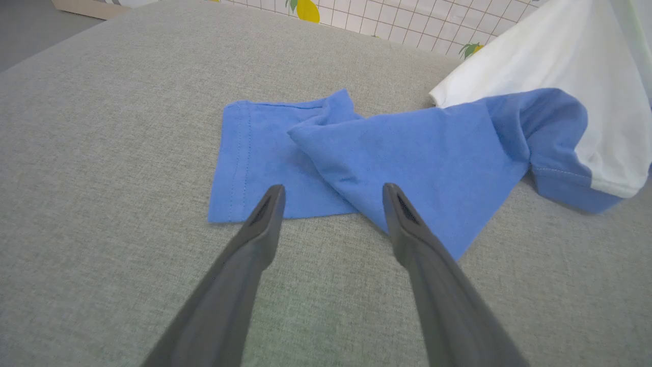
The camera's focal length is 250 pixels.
From where the camera sits, does the blue sleeve at (x=408, y=148) lie nearer than pixel (x=471, y=49)?
[A] No
[B] Yes
Answer: B
How far is the cuff at (x=233, y=158) from where the picture was taken?
[A] 27.9 cm
[B] 17.2 cm
Answer: B
Which has the larger distance to the camera, pixel (x=382, y=80) or pixel (x=184, y=112)?
[A] pixel (x=184, y=112)
[B] pixel (x=382, y=80)
Answer: B
Could you estimate how far pixel (x=538, y=256) is from the camera?
[A] 16.0 cm
[B] 10.2 cm
Answer: A
I'd like the distance from the camera to pixel (x=573, y=280).
[A] 15.3 cm
[B] 3.8 cm
[C] 7.7 cm
Answer: A
Pixel (x=420, y=132) is how far from the camera?
[A] 17.8 cm
[B] 8.9 cm
Answer: A
